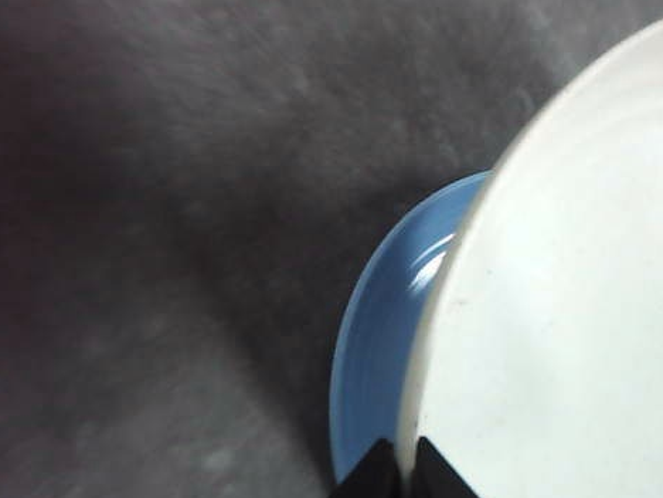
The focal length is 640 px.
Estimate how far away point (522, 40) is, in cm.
31.5
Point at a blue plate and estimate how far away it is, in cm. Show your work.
Pixel: (386, 302)
Edge pixels: (334, 474), (433, 193)
Apparent span = sqrt((433 - 334)^2 + (474 - 193)^2) = 298 px
Real span ≈ 11.1 cm
Distance = focal length * real span / apparent span = 640 * 11.1 / 298 = 23.8 cm
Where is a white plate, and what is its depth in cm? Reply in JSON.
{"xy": [628, 373], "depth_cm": 16.1}
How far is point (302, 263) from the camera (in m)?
0.25
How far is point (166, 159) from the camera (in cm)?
23.5
